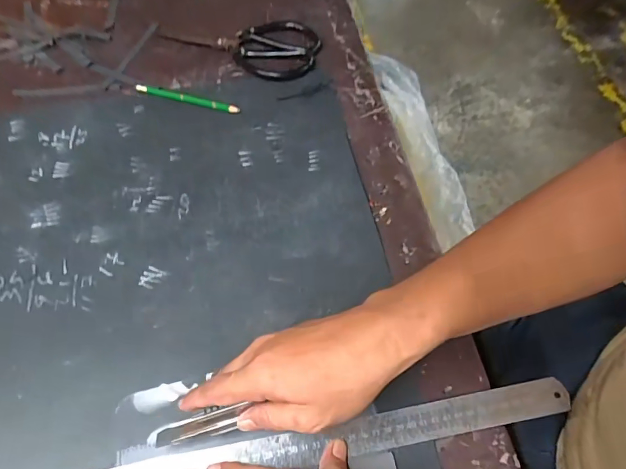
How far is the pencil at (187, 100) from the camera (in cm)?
51.9
